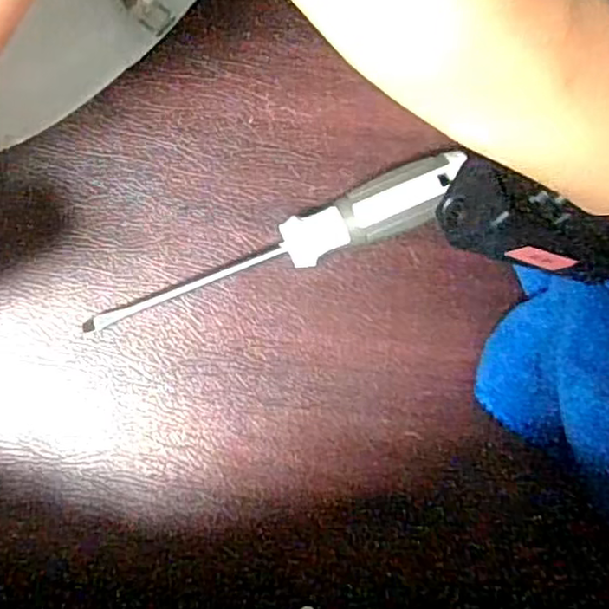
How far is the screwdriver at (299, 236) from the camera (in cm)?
30.1
